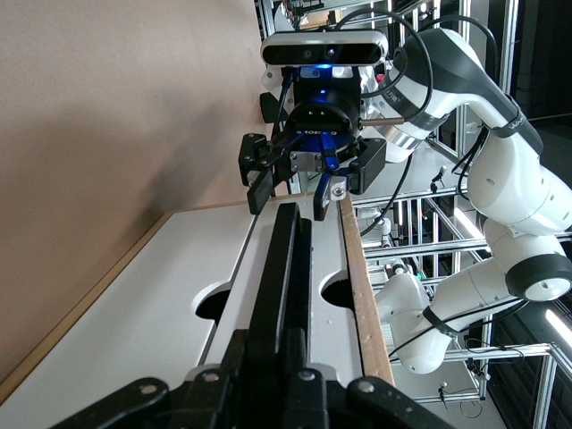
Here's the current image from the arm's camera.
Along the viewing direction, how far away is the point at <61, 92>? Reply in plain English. The depth is 262 mm.
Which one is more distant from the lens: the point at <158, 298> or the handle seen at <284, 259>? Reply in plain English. The point at <158, 298> is more distant.
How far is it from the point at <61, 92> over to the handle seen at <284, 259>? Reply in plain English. Best guess: 218 mm.
